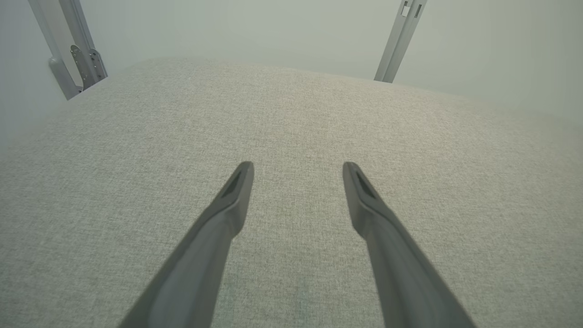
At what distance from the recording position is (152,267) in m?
0.14

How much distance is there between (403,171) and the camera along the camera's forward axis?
0.23 m

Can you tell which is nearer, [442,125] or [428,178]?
[428,178]

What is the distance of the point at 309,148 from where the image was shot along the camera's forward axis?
0.24 m

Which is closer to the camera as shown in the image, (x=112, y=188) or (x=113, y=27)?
(x=112, y=188)

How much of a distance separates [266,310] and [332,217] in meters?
0.08

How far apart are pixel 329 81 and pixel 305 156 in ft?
0.69

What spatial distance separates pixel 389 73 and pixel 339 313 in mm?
769

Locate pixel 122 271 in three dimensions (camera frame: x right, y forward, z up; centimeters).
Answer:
(-10.9, 13.7, -7.2)

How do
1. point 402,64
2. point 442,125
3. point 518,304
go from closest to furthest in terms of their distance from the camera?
point 518,304 < point 442,125 < point 402,64

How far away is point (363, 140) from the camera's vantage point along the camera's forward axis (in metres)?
0.26

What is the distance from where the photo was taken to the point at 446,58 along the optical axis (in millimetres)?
692

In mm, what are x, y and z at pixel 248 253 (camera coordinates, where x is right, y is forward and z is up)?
(-30, 155, -67)

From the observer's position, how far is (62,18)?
55.1 cm

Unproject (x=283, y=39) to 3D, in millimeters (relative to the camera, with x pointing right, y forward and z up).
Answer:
(-24, 653, 355)

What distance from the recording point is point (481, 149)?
0.28 meters

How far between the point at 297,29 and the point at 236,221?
0.68 metres

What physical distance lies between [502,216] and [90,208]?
1.165 feet

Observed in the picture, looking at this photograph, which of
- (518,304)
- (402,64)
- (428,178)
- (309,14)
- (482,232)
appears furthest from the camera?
(402,64)

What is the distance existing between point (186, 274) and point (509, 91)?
1094 mm

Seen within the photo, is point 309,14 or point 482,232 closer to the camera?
point 482,232

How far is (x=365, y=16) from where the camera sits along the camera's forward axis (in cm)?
61.1

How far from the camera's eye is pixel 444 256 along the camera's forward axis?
17.1cm
